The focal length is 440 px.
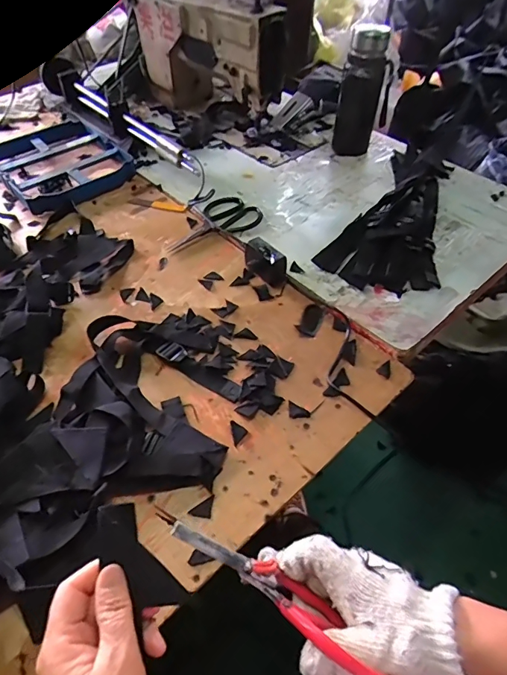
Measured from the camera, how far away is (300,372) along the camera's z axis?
570 millimetres

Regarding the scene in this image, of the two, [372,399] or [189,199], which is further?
[189,199]

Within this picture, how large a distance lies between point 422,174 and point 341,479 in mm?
804

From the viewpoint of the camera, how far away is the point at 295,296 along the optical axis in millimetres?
646

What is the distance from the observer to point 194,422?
1.718 feet

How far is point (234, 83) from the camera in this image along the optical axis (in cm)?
84.4

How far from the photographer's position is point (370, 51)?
0.730m

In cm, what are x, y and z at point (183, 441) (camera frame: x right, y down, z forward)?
(-7.9, 11.8, 49.6)

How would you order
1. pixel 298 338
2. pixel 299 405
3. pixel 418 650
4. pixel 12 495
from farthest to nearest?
pixel 298 338 → pixel 299 405 → pixel 12 495 → pixel 418 650

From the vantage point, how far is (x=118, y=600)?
28.1 cm

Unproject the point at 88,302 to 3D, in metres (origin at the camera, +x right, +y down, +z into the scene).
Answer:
(-0.242, -0.051, 0.639)

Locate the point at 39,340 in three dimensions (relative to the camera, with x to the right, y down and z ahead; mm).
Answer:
(-282, 4, 575)

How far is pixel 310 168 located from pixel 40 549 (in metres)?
0.753

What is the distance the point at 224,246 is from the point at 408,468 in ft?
2.743

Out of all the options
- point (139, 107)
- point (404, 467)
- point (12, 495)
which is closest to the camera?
point (12, 495)

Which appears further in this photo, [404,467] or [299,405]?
[404,467]

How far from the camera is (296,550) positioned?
1.129 ft

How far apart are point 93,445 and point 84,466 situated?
0.073 feet

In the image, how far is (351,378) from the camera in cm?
56.6

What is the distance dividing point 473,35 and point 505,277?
110.7 cm

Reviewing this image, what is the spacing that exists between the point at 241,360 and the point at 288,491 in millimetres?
180

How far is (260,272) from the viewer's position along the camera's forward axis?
2.163ft

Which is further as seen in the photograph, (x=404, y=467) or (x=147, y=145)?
(x=404, y=467)
